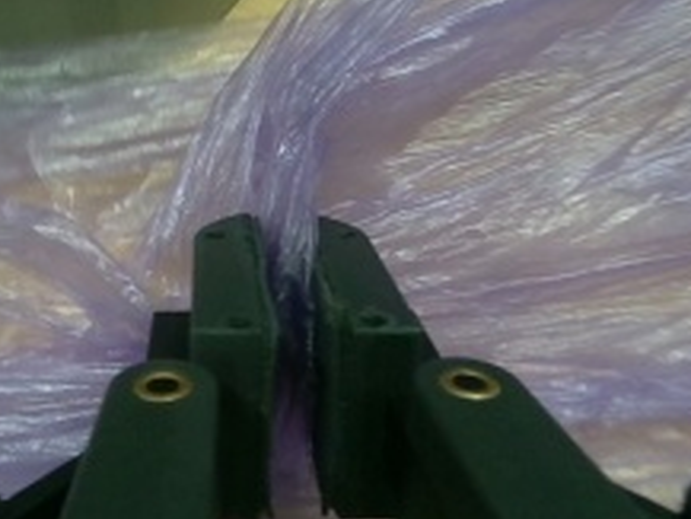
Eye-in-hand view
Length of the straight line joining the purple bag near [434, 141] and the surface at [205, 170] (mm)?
49
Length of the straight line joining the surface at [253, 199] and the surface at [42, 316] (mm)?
42
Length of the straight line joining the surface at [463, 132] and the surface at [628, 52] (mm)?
51
